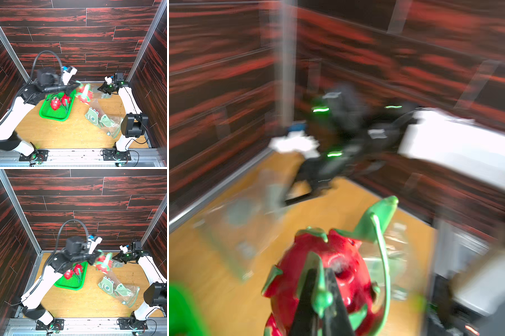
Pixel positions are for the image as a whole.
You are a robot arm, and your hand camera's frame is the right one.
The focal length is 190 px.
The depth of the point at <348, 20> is 0.538 m.
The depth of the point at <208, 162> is 0.572 m.
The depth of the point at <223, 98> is 0.526 m.
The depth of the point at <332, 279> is 0.082 m.
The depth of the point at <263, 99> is 0.691 m.
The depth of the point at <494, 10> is 0.421 m.
